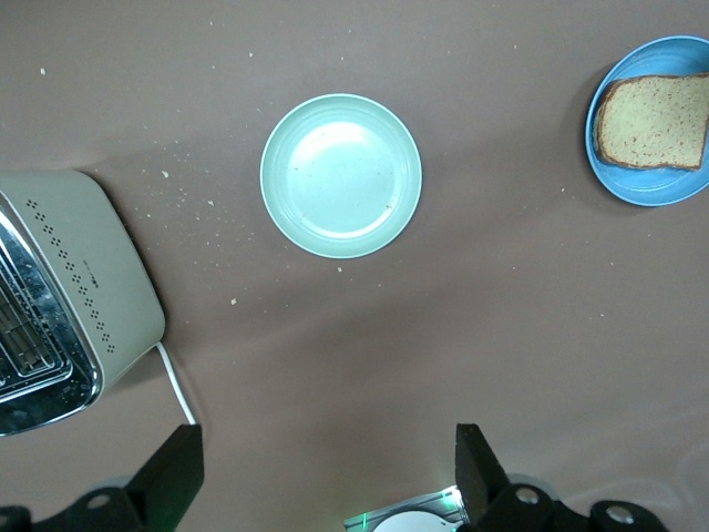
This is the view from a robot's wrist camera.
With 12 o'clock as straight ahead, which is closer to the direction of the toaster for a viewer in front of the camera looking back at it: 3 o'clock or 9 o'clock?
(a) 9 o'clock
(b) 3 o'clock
(b) 3 o'clock
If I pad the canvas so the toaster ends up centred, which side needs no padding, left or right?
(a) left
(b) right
(b) right
